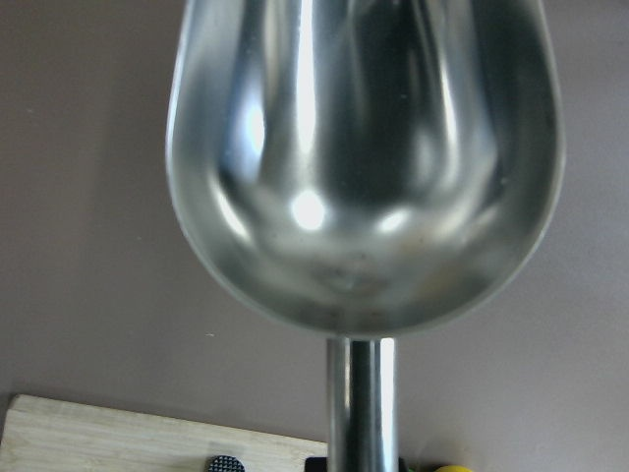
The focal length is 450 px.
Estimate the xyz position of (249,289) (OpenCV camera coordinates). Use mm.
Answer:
(-16, 13, 108)

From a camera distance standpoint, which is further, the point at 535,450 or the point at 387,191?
the point at 535,450

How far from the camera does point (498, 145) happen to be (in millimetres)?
132

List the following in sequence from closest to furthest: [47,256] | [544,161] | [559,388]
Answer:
[544,161] < [47,256] < [559,388]

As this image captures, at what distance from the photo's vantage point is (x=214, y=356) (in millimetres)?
376

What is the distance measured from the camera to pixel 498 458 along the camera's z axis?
485 mm

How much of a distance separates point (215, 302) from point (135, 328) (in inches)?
2.59

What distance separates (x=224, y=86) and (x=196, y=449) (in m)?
0.368

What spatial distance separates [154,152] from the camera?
0.300 m

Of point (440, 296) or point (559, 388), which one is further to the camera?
point (559, 388)

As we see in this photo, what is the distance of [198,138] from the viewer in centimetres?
11.4

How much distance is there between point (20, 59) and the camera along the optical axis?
267 mm

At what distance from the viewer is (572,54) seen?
313 millimetres

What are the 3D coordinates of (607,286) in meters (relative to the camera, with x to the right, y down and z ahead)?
(0.262, 0.047, 0.406)

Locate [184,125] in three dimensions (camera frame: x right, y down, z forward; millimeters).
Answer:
(-34, -28, 117)

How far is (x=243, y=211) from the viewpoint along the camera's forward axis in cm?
10.7

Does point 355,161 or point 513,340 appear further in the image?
point 513,340

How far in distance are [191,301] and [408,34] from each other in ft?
0.862

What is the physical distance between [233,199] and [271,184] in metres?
0.010

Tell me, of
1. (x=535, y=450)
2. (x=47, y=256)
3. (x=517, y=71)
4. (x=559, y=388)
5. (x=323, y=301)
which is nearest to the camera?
(x=323, y=301)

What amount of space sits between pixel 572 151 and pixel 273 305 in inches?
12.71

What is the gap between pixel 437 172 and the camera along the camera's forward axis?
113mm

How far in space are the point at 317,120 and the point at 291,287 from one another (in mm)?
41
